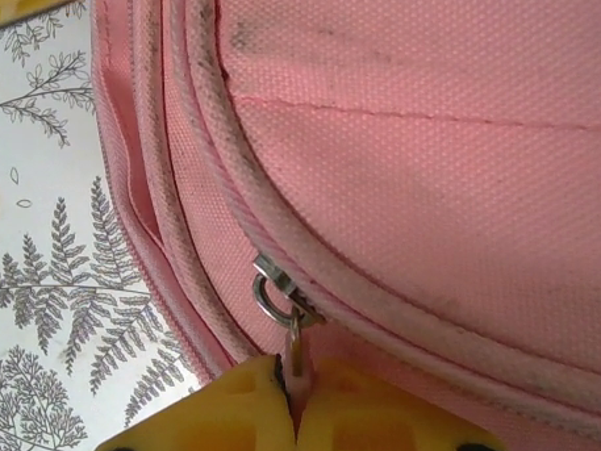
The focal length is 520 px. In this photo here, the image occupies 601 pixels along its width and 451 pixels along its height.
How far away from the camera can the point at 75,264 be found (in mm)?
201

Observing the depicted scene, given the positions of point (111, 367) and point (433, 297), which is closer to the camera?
point (433, 297)

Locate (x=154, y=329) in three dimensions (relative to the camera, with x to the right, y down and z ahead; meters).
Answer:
(-0.055, 0.039, 0.196)

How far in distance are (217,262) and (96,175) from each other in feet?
0.352

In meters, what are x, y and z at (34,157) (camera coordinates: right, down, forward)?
(-0.107, -0.028, 0.202)

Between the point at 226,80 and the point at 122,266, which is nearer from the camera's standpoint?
the point at 226,80

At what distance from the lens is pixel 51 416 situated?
20.4 centimetres

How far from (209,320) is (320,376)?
0.137 ft

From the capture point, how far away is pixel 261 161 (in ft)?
0.302

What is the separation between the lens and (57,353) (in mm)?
203

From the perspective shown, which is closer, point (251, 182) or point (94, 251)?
point (251, 182)

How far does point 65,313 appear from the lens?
0.202 metres

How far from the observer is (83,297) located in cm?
20.0

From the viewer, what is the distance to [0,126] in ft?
0.671

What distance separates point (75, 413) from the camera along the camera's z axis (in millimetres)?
202

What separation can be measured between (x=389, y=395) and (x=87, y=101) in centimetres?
17.2

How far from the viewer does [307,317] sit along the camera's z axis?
0.310ft

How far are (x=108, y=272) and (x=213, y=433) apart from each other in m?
0.140

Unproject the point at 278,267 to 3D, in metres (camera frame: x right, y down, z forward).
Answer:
(-0.004, 0.007, 0.093)

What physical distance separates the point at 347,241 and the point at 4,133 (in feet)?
0.584

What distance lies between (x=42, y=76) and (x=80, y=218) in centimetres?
6.0
